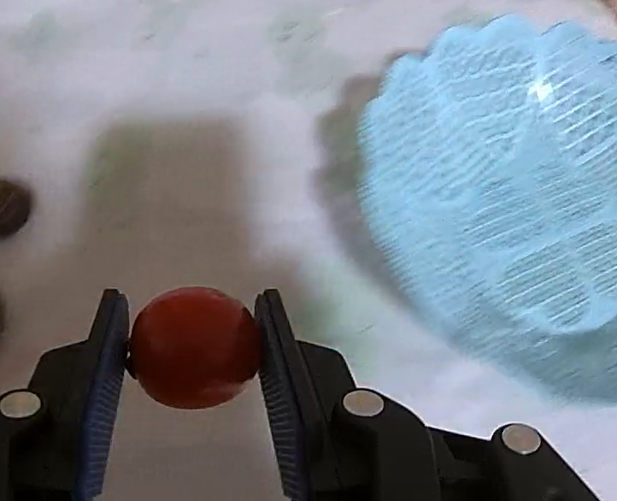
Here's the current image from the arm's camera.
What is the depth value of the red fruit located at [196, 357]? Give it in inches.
4.3
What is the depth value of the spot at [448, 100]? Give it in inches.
10.5
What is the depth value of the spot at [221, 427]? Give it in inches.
8.3
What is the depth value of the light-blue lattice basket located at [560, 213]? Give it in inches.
10.0
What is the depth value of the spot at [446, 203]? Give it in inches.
10.2
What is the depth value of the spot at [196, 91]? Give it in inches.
12.7
